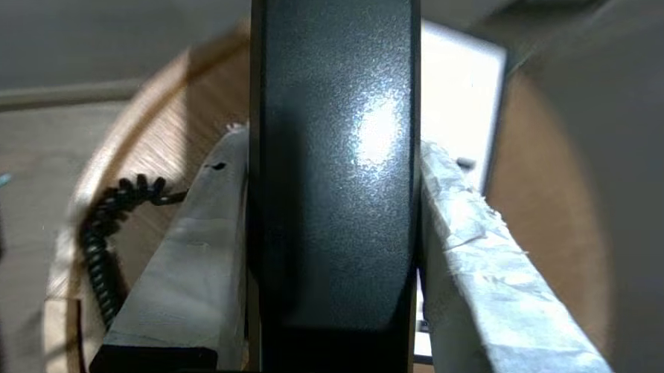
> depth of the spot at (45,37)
0.480 m
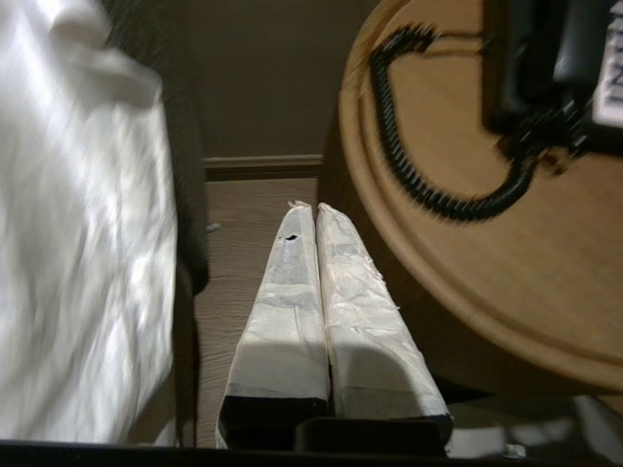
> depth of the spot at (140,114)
0.248 m
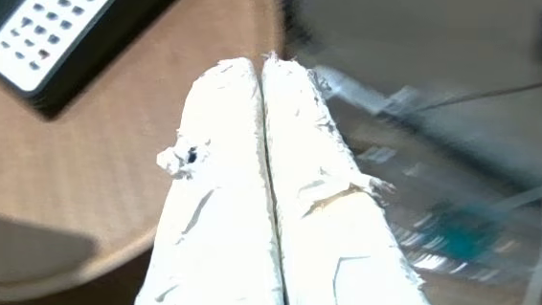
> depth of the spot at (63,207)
0.431 m
